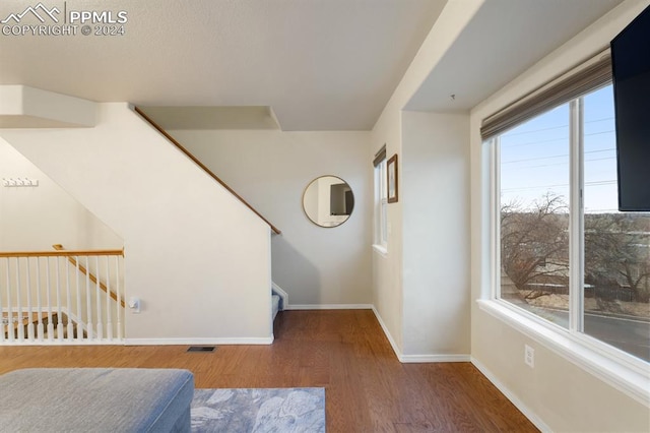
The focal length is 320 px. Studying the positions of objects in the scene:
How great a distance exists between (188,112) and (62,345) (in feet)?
9.14

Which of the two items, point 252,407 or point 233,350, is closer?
point 252,407

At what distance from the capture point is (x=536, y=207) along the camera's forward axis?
2.04 metres

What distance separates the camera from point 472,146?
266cm

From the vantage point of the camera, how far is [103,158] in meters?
3.10

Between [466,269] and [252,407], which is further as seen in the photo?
[466,269]

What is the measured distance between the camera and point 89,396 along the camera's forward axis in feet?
4.58

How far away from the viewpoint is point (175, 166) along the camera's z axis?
10.3 feet

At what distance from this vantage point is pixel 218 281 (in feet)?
10.4

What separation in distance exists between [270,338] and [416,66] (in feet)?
8.83

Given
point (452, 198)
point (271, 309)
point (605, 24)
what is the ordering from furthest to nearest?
point (271, 309)
point (452, 198)
point (605, 24)

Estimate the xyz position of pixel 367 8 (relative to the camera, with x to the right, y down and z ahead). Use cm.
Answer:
(22, -108, 169)

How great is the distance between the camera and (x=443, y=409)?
2059mm

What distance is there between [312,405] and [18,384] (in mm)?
1538

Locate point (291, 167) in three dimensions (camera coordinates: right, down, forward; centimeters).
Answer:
(-43, -65, 423)

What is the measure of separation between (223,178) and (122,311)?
1906 mm

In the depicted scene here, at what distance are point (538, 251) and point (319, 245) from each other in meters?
2.67

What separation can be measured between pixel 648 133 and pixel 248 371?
2736 millimetres

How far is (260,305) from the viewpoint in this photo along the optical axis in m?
3.19

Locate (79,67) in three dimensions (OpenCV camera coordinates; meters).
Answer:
(-1.78, -1.08, 2.34)

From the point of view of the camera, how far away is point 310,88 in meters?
2.76

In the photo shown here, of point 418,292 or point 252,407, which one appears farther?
point 418,292

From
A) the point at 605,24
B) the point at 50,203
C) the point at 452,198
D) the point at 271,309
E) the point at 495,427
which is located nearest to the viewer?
the point at 605,24
